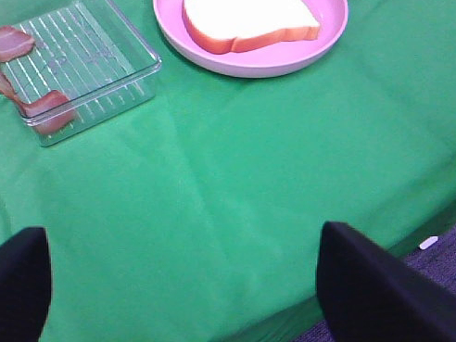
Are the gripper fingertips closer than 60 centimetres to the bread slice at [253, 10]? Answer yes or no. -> Yes.
